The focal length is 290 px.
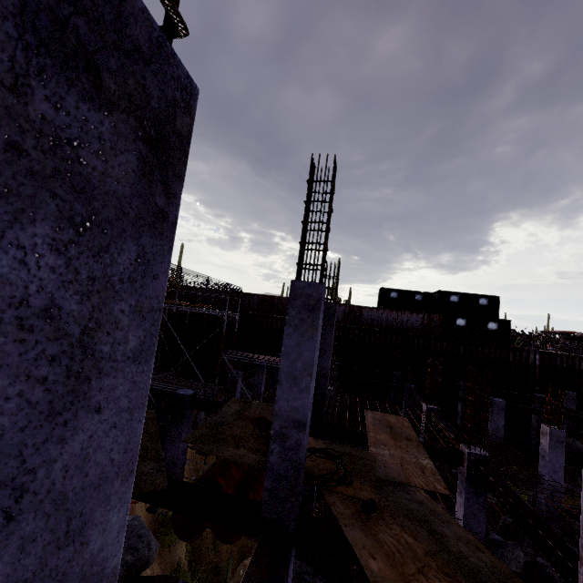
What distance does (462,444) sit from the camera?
9.28 meters

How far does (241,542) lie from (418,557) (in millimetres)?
30807

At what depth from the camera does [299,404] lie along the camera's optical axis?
16.6 ft

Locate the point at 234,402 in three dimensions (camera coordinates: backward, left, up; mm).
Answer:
(-11023, 2153, -4185)

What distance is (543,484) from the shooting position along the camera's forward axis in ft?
38.6

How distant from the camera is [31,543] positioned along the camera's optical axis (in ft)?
1.83

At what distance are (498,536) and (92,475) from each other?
15.1 metres

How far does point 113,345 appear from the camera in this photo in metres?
0.70

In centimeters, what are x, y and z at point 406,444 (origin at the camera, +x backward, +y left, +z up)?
(-904, -357, -473)

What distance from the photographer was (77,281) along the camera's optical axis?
593mm

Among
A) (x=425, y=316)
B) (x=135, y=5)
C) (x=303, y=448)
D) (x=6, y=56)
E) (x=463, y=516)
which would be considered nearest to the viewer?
(x=6, y=56)

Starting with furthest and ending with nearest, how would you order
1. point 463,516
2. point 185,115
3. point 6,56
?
point 463,516 → point 185,115 → point 6,56

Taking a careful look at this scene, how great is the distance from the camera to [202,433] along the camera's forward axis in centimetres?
799

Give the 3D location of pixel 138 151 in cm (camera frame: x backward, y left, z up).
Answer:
(-71, 37, 34)

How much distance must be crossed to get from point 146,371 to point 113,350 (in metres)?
0.15

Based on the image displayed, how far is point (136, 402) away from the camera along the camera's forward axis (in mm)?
799

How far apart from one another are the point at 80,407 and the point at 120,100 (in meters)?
0.68

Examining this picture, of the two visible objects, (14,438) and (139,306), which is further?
(139,306)

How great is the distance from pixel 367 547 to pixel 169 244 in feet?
19.1

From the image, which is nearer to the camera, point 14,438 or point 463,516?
point 14,438

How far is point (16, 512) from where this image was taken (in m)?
0.53

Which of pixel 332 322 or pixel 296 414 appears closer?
pixel 296 414

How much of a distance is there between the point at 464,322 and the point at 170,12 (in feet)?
111
